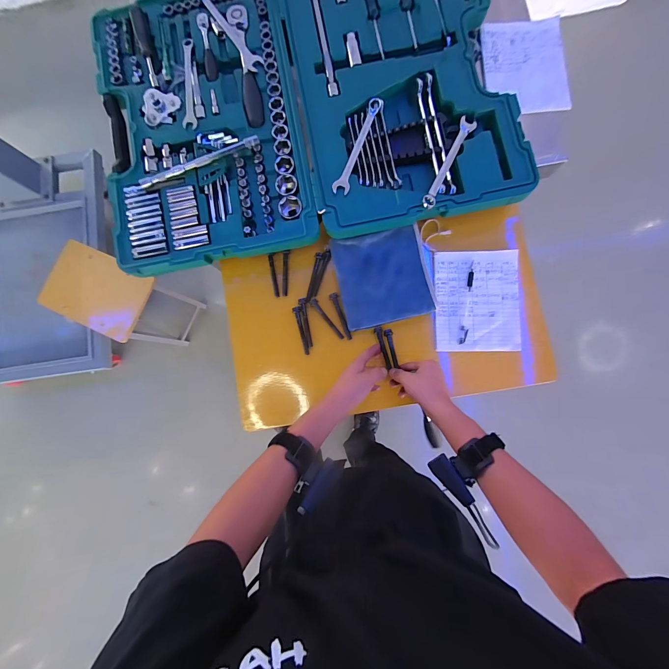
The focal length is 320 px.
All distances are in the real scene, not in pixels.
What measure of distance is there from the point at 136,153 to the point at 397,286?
0.550m

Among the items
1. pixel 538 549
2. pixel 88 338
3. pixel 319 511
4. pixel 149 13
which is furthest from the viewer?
pixel 88 338

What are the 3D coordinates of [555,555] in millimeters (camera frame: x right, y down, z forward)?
(233, 233, 336)

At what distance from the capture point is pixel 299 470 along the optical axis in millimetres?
389

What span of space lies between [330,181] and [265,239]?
15.4cm

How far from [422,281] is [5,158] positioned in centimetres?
159.1

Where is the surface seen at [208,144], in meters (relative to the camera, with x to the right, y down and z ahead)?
(-0.234, -0.352, 0.591)

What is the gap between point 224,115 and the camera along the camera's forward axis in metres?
0.596

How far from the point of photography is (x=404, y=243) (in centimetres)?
60.2

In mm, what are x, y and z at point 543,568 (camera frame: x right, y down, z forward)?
(223, 249, 340)

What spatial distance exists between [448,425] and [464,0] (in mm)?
764

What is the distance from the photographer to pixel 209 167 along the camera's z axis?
22.80 inches

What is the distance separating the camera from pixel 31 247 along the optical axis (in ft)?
4.414

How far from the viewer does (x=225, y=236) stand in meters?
0.580

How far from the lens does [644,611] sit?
0.889 ft

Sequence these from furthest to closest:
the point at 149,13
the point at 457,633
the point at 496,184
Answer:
the point at 149,13 → the point at 496,184 → the point at 457,633

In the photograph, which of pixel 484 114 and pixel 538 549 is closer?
pixel 538 549

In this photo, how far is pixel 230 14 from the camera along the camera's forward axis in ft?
2.014

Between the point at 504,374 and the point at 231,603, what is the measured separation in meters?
1.868

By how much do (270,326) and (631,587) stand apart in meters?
0.565

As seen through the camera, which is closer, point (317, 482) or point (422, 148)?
point (317, 482)

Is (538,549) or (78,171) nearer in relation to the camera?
(538,549)

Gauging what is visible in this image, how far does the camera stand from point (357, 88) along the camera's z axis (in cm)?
59.1
